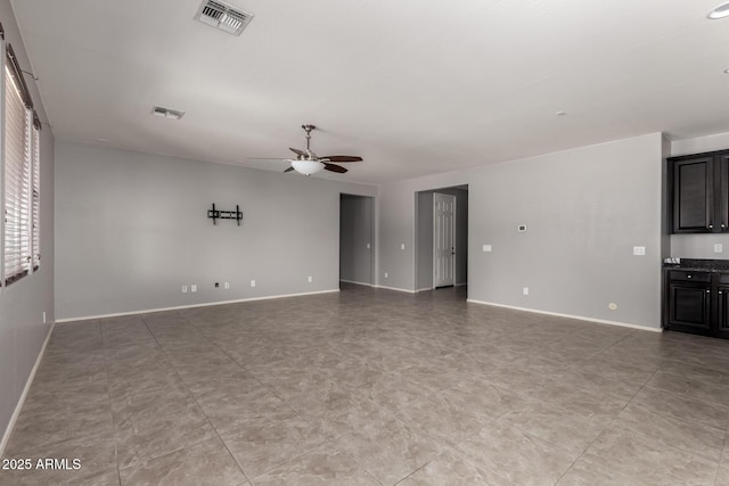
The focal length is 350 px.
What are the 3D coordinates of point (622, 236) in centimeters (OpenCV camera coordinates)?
(380, -10, 510)

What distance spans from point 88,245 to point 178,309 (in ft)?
5.58

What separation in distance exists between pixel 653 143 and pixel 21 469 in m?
7.07

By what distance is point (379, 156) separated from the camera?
238 inches

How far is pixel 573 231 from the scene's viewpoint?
5602mm

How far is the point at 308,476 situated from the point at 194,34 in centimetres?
299

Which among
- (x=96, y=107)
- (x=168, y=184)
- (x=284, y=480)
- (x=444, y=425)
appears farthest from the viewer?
(x=168, y=184)

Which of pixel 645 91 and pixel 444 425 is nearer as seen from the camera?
pixel 444 425

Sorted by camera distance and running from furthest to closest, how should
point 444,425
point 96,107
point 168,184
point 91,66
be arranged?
point 168,184
point 96,107
point 91,66
point 444,425

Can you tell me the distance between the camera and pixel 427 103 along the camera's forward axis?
374 centimetres

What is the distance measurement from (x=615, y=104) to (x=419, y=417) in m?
3.81

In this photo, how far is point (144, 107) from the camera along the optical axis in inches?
153

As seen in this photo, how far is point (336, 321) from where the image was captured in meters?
5.37

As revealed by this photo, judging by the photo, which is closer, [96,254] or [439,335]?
[439,335]

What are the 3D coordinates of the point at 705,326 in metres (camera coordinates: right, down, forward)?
(4.45, 1.09, 4.52)

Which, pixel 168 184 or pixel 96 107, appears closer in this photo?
pixel 96 107

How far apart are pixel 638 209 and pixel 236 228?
6.78 m

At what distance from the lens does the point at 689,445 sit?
2141 millimetres

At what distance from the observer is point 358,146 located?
543cm

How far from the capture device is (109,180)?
5629 mm

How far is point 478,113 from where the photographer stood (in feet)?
13.2

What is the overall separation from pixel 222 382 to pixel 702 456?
11.1 feet

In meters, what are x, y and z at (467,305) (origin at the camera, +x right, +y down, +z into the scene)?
(1.99, 1.21, 6.68)
